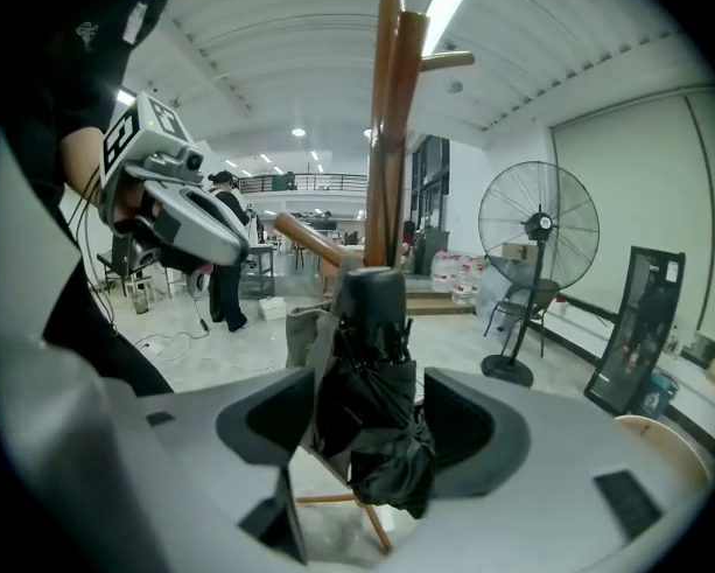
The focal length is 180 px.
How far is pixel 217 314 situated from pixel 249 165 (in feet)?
28.265

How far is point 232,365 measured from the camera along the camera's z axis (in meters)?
1.092

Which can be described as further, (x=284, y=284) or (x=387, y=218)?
(x=284, y=284)

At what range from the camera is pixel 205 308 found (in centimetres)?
194.2

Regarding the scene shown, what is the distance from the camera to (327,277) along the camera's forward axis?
2.477 m

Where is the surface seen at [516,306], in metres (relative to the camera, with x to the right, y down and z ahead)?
(1.492, 0.199, 1.297)

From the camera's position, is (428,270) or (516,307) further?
(428,270)

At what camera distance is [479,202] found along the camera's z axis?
2453 millimetres

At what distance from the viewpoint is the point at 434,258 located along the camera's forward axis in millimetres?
2609

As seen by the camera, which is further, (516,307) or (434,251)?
(434,251)

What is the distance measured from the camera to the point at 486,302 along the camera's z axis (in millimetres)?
1797

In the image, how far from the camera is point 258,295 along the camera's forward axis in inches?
93.61

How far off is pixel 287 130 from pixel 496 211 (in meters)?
7.504

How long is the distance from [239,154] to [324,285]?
8.091 meters

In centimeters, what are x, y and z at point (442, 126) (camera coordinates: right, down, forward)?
(126.1, -243.7, 191.7)

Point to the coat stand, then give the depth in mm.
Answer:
(390, 160), 123 mm

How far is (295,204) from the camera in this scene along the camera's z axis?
24.993 feet

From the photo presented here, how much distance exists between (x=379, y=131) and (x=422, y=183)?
6.560 metres

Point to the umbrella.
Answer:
(363,375)
